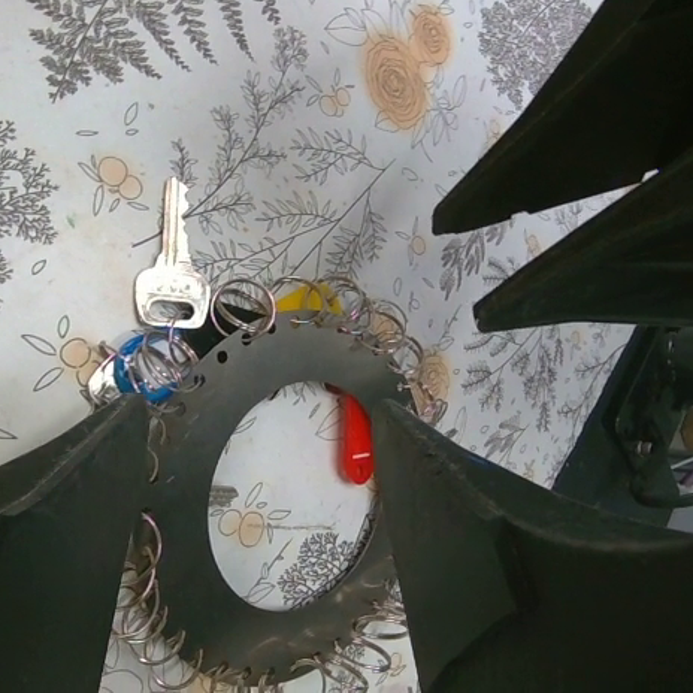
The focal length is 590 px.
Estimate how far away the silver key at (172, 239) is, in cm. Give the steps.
Real size ≈ 5.1 cm
Opposite edges: (172, 178), (172, 324)
Size in pixels = 324 - 178 = 146 px
Depth = focal length × real size / size in pixels = 590 × 5.1 / 146 = 20.6 cm
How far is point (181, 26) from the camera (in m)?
0.210
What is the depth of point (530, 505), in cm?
8.1
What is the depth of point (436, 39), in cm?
29.4
